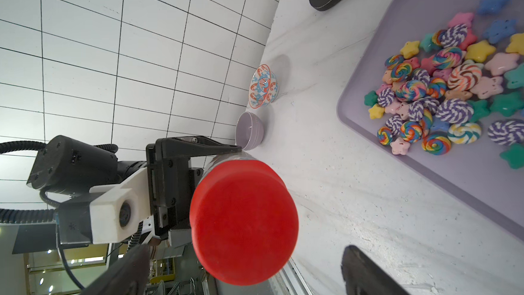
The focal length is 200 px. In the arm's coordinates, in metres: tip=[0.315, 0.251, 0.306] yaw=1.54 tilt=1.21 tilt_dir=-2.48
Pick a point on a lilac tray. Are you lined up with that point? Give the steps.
Lilac tray: at (407, 17)
Spot straight below the gripper: (458, 235)
Offset right in the picture ≈ 0.020 m (as if seen from straight overhead; perspective puts the point's pixel left of the landing spot)
Offset up in the picture ≈ 0.289 m
Picture right, in the arm's axes = (cos(yaw), sin(yaw)) = (cos(1.54), sin(1.54)) = (0.031, 1.000)
Picture up, in the arm's axes = (-sin(yaw), cos(yaw)) = (-1.000, 0.031)
Move = offset right × picture right + offset up × picture up = 0.020 × (0.031, 1.000) + 0.289 × (-1.000, 0.031) = (-0.288, 0.029) m
New position = tip + move = (0.315, 0.251) + (-0.288, 0.029) = (0.027, 0.280) m
Length of the move = √((-0.288)² + 0.029²) = 0.289 m
Lined up (within 0.02 m)? 0.289 ≥ 0.02, so no
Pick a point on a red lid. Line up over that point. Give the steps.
Red lid: at (244, 218)
Spot straight below the gripper: (458, 235)
Offset right in the picture ≈ -0.011 m
Offset up in the picture ≈ 0.016 m
Picture right, in the arm's axes = (cos(yaw), sin(yaw)) = (cos(1.54), sin(1.54)) = (0.031, 1.000)
Picture up, in the arm's axes = (-sin(yaw), cos(yaw)) = (-1.000, 0.031)
Move = offset right × picture right + offset up × picture up = -0.011 × (0.031, 1.000) + 0.016 × (-1.000, 0.031) = (-0.016, -0.011) m
New position = tip + move = (0.315, 0.251) + (-0.016, -0.011) = (0.299, 0.240) m
Length of the move = √((-0.016)² + (-0.011)²) = 0.019 m
Lined up already (within 0.02 m)? 0.019 < 0.02, so yes
